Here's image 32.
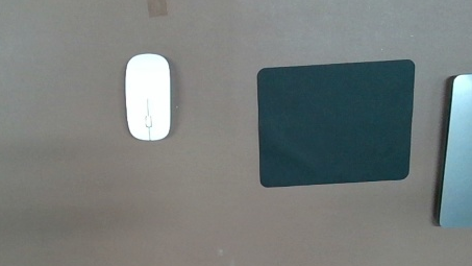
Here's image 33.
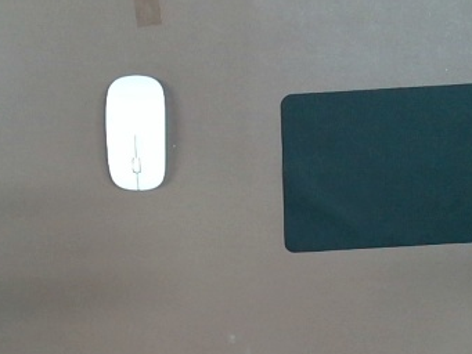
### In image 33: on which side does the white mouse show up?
Left.

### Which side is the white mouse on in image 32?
Left.

